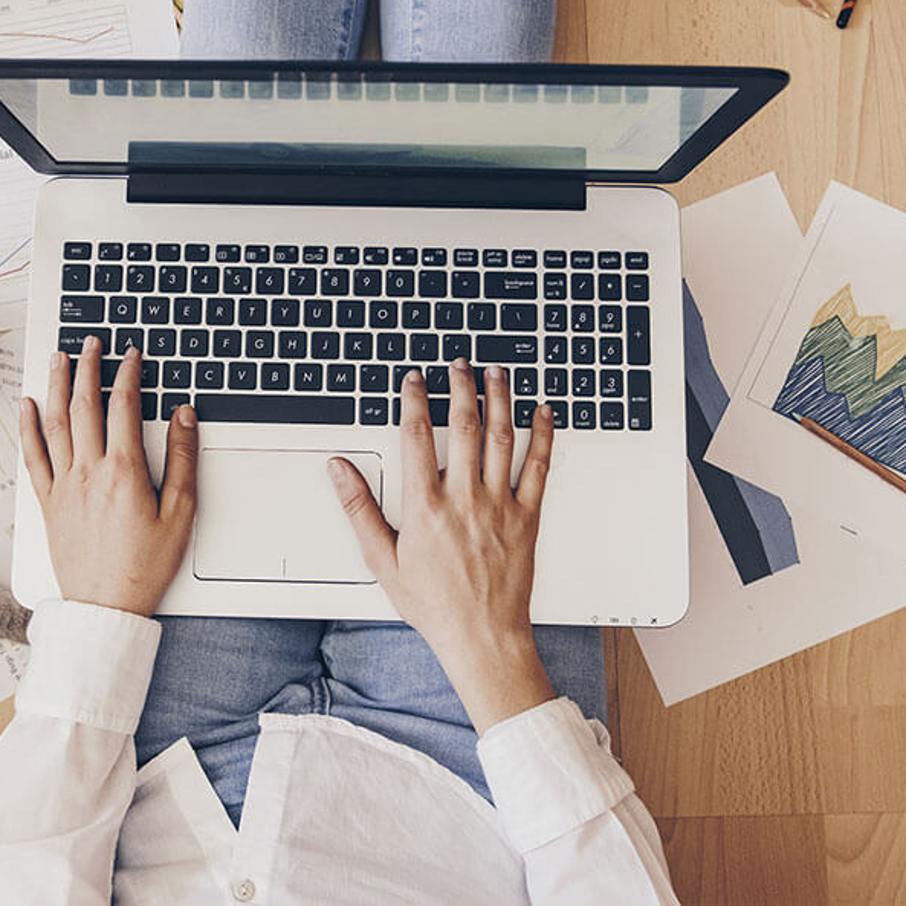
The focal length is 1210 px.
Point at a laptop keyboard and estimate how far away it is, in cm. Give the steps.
Location: (362, 327)
Edge pixels: (61, 317), (647, 338)
Size in the image = √((647 - 61)² + (338 - 317)²) = 586 px
True size ≈ 31.7 cm
Distance = focal length · true size / size in the image = 1210 · 31.7 / 586 = 65.5 cm
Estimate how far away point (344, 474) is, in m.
0.640
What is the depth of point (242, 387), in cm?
65.1
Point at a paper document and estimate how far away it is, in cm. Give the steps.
Location: (755, 533)
Edge pixels: (731, 190), (773, 662)
Size in the image = √((773 - 731)² + (662 - 190)²) = 474 px
True size ≈ 30.2 cm
Distance = focal length · true size / size in the image = 1210 · 30.2 / 474 = 77.1 cm
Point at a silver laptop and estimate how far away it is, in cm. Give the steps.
Location: (373, 291)
Edge pixels: (37, 226), (680, 355)
Size in the image = √((680 - 37)² + (355 - 226)²) = 656 px
True size ≈ 35.3 cm
Distance = focal length · true size / size in the image = 1210 · 35.3 / 656 = 65.1 cm
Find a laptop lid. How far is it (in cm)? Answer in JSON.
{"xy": [364, 116], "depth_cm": 57.7}
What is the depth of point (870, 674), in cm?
76.9
